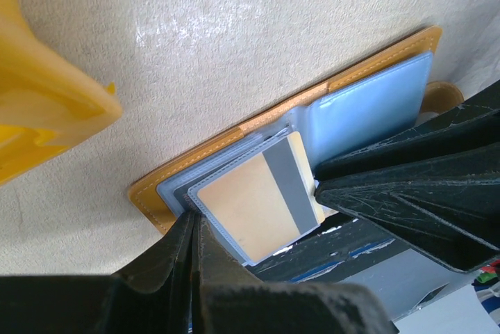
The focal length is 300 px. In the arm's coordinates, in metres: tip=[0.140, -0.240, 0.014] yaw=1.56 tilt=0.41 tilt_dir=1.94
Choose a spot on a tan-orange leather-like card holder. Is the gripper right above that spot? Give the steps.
Tan-orange leather-like card holder: at (421, 43)
Where the gripper would land: (188, 206)
Offset right in the picture ≈ 0.114 m
Offset up in the picture ≈ 0.072 m
Picture right, in the arm's axes = (cos(yaw), sin(yaw)) = (cos(1.56), sin(1.56)) = (0.011, 1.000)
Picture up, in the arm's axes = (-sin(yaw), cos(yaw)) = (-1.000, 0.011)
Move = offset right × picture right + offset up × picture up = 0.114 × (0.011, 1.000) + 0.072 × (-1.000, 0.011) = (-0.071, 0.115) m
New position = tip + move = (0.140, -0.240) + (-0.071, 0.115) = (0.069, -0.125) m
Distance to move = √((-0.071)² + 0.115²) = 0.135 m
Lined up (within 0.02 m)? 0.135 ≥ 0.02, so no
